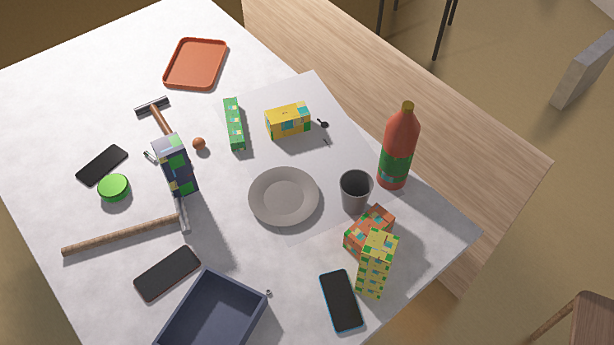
- Along the viewing direction, how far away is the bin at (211, 323)? Tell me briefly.
- The bin at (211, 323) is at a depth of 1.17 m.
- If I'm looking through this camera, how far away is the box at (287, 120)? Answer in a sentence.
- The distance between the camera and the box at (287, 120) comes out to 1.45 m.
- What's the depth to the spot at (268, 115)? Answer in a sentence.
- The distance from the camera to the spot at (268, 115) is 1.46 m.
- Quick one: depth of the spot at (128, 344)? Answer in a sentence.
- In this image, the depth of the spot at (128, 344) is roughly 1.15 m.
- What is the depth value of the spot at (313, 197)? Answer in a sentence.
- The spot at (313, 197) appears at a camera distance of 1.36 m.
- Find the depth of the bottle at (398, 147). Answer in a sentence.
- From the viewpoint of this photo, the bottle at (398, 147) is 1.23 m away.
